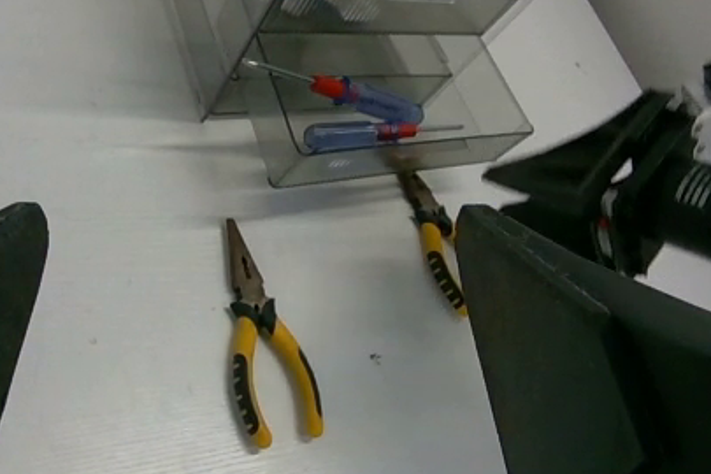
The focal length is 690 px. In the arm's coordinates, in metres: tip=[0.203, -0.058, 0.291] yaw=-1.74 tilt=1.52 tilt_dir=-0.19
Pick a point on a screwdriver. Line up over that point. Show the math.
Screwdriver: pixel (371, 100)
Where the gripper would land: (43, 469)
Offset right in the picture ≈ 0.199 m
Offset up in the picture ≈ 0.283 m
Picture right, in the arm's axes = (cos(yaw), sin(yaw)) = (cos(-1.74), sin(-1.74)) = (-0.168, -0.986)
Picture up, in the arm's axes = (-sin(yaw), cos(yaw)) = (0.986, -0.168)
Move = offset right · picture right + offset up · picture up = 0.199 · (-0.168, -0.986) + 0.283 · (0.986, -0.168) = (0.246, -0.244) m
New position = tip + move = (0.203, -0.058) + (0.246, -0.244) = (0.449, -0.302) m
Length of the move = √(0.246² + (-0.244)²) = 0.346 m
Lined up to begin with (within 0.02 m)? 0.346 ≥ 0.02, so no
